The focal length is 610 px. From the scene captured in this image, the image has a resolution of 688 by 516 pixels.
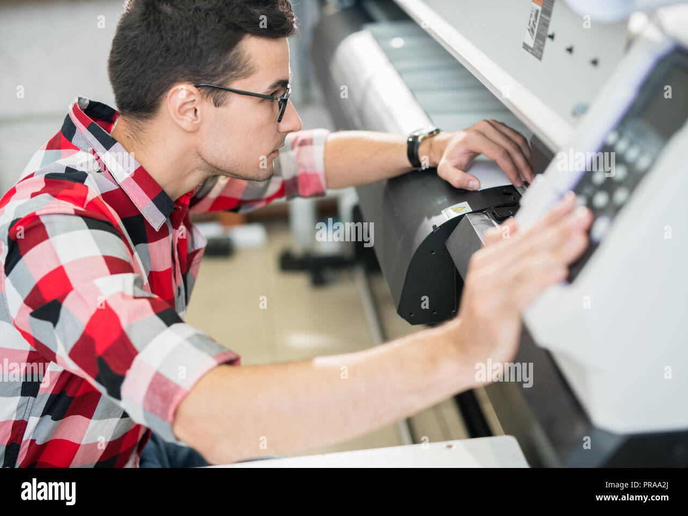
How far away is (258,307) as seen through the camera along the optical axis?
2.48m

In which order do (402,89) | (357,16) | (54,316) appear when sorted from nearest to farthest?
(54,316), (402,89), (357,16)

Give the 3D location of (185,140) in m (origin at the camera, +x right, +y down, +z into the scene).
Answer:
(-0.26, -0.19, 1.00)

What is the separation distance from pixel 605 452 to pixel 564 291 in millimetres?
179

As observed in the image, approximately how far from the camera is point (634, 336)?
1.73 ft

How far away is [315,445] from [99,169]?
54 cm

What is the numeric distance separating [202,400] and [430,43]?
1.22 metres

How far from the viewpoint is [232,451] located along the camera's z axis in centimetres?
63

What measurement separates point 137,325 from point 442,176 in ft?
1.78

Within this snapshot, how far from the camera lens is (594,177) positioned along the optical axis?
1.95ft

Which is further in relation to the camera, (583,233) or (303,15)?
(303,15)

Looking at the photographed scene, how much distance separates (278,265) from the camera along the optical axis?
2.72 meters

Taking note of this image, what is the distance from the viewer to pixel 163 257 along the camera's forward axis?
1.01m

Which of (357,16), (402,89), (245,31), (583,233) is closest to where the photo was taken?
(583,233)

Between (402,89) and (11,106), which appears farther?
(11,106)

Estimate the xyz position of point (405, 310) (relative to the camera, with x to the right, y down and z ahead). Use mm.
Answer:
(94, 80, 935)

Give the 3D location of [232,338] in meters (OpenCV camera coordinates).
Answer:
(-0.42, 0.30, 2.31)

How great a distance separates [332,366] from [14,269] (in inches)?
15.6

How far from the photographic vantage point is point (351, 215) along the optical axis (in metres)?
2.07

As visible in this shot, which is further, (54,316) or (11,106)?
(11,106)

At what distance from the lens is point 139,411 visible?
2.16 ft

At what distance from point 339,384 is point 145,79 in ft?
2.00

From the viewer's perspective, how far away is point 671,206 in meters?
0.48
